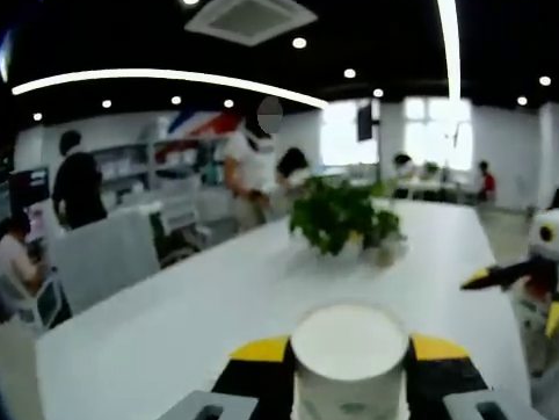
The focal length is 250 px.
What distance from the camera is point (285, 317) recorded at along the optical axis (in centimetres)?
57.9

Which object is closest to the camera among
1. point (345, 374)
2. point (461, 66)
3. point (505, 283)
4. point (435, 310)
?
point (345, 374)

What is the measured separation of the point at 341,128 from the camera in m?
5.807

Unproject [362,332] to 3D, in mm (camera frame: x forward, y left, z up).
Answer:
(91, -33, -52)

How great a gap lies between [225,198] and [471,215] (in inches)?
102.78

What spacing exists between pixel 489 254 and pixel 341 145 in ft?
18.023

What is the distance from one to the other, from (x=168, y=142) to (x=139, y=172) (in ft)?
2.944

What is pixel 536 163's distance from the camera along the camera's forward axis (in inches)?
115.86

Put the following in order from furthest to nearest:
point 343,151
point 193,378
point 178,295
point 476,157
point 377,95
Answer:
point 343,151, point 377,95, point 476,157, point 178,295, point 193,378

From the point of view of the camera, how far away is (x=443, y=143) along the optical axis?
4389 millimetres

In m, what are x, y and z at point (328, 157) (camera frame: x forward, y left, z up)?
(6.124, -1.216, 1.354)

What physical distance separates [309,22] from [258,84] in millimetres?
2411

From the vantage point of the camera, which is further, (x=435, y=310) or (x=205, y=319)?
(x=205, y=319)

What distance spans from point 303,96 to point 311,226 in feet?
16.533

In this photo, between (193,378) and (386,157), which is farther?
(386,157)

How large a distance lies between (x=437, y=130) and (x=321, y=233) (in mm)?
5222

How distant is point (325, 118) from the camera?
6.042 meters

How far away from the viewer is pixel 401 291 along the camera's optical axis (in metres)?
0.610

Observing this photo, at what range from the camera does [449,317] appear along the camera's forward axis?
1.482 ft

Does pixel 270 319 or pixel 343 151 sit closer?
pixel 270 319

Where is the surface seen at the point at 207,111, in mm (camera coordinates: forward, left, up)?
(5608, 1889, 2392)

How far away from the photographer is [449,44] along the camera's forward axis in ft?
5.974

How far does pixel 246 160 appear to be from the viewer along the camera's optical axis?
1528 mm
